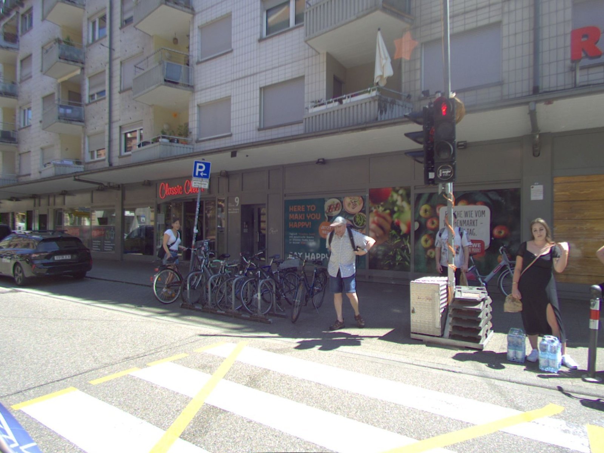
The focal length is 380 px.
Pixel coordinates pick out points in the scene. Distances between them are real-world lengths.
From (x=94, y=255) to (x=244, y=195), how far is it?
16.2 ft

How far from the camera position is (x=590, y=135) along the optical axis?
24.7ft

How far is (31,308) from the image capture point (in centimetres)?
740

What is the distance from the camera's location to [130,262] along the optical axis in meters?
16.4

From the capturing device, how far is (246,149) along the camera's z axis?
10.3 m

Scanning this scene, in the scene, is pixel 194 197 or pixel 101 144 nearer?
pixel 194 197

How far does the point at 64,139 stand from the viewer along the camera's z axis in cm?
1963

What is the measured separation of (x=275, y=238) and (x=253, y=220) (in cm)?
161

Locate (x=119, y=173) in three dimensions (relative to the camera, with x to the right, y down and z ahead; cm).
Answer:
(-693, -196, 1423)

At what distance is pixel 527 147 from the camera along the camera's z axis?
26.6 ft

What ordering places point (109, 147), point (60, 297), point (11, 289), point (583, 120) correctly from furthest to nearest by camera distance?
1. point (109, 147)
2. point (11, 289)
3. point (60, 297)
4. point (583, 120)

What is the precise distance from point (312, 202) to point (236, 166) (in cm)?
297

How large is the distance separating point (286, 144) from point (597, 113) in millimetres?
6376

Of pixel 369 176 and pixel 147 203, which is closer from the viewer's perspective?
pixel 369 176

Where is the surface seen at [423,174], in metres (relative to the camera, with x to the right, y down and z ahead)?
(2.99, -1.24, 9.31)

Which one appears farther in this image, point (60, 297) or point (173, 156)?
point (173, 156)

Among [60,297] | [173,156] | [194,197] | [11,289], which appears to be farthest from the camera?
[194,197]

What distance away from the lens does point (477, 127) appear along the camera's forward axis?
473cm

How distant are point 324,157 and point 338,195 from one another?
3.69 ft

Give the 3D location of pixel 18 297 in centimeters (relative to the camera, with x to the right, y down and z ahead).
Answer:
(-670, 162, 880)

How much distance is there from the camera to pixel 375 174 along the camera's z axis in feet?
33.1

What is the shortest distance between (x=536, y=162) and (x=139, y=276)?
11214mm

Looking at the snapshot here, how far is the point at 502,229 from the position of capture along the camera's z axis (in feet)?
27.4
